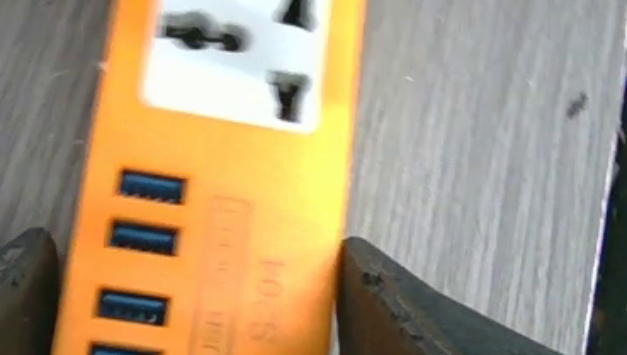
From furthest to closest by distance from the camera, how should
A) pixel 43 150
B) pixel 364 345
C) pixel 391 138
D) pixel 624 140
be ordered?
1. pixel 624 140
2. pixel 391 138
3. pixel 43 150
4. pixel 364 345

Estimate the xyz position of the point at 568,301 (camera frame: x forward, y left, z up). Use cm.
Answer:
(18.5, -5.9, -2.9)

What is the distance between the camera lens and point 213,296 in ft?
0.421

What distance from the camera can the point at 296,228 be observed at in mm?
136

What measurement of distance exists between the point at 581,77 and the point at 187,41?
0.367 feet

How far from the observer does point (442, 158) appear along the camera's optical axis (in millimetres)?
183

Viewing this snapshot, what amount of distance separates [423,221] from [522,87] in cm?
4.6

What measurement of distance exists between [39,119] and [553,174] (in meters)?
0.125

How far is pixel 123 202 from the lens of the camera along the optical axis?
127mm

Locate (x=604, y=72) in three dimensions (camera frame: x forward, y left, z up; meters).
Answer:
(0.203, -0.074, 0.028)

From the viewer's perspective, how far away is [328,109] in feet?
0.469

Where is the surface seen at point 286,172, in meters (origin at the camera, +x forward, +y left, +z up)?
(0.137, 0.005, 0.001)

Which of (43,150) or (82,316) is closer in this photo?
(82,316)

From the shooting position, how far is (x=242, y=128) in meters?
0.137

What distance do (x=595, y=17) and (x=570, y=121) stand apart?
0.031 m

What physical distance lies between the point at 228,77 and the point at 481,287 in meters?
0.081

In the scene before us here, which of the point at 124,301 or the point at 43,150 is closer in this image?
the point at 124,301

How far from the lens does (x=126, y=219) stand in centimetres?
12.7

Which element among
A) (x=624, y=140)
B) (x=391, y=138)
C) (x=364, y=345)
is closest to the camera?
(x=364, y=345)

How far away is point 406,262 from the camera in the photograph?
175 mm

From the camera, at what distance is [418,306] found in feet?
0.345

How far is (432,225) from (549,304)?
0.111ft
